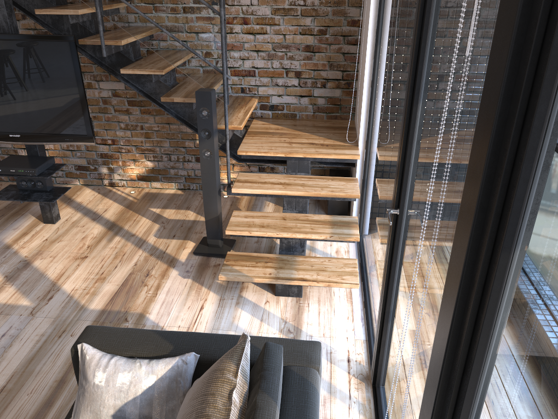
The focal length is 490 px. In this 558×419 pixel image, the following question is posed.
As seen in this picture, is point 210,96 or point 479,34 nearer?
point 479,34

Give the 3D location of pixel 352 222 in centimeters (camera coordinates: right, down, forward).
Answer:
(50, 9, 332)

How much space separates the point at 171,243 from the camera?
3.79m

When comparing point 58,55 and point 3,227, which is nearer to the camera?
point 58,55

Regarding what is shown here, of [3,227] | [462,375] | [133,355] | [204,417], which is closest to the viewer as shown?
[462,375]

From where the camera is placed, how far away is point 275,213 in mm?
3445

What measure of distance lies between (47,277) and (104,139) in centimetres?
165

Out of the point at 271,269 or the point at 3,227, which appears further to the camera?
the point at 3,227

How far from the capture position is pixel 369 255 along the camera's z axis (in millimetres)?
3081

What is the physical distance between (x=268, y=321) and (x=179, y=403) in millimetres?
1202

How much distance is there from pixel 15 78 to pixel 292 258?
7.50 ft

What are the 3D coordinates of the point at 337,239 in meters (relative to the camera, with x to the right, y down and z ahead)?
(0.38, 0.19, 3.16)

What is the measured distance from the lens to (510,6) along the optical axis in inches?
31.4

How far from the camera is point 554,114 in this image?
740 mm

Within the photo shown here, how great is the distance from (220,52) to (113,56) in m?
1.08

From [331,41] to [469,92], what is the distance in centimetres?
299

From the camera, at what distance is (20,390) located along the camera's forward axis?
2449 mm

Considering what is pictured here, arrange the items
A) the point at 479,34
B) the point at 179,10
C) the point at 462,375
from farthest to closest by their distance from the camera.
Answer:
the point at 179,10 > the point at 479,34 > the point at 462,375

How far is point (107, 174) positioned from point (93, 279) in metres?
1.65

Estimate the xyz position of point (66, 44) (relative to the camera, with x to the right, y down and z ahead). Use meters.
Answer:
(-1.41, -1.09, 3.24)

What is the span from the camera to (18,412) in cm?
233

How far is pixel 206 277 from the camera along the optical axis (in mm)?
3366

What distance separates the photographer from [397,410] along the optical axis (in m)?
1.92
